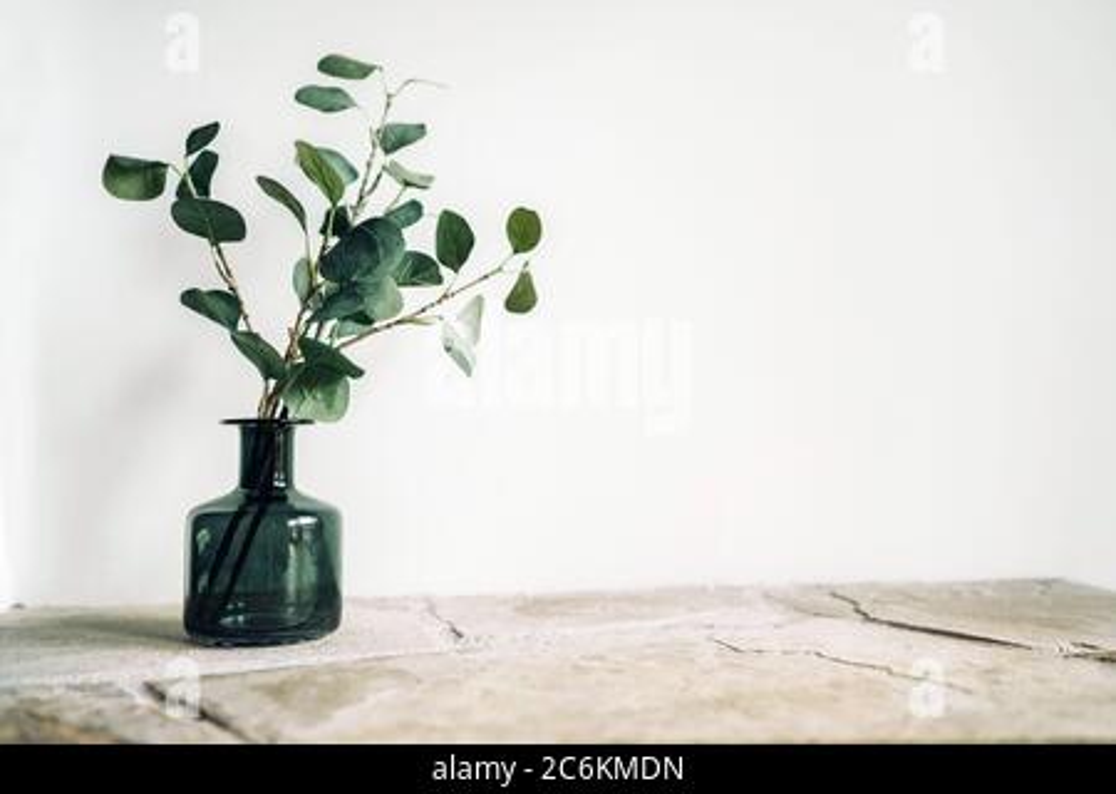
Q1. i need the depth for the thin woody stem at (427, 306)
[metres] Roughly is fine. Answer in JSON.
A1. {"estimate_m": 1.19}

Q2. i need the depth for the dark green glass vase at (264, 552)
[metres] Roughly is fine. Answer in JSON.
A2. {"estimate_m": 1.07}

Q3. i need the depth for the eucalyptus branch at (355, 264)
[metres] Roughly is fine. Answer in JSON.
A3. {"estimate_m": 1.05}

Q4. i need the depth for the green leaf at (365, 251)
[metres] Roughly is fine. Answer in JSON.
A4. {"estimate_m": 1.04}

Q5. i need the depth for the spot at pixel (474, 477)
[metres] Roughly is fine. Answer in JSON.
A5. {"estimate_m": 1.32}

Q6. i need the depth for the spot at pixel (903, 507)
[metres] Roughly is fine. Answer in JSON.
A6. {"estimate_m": 1.42}

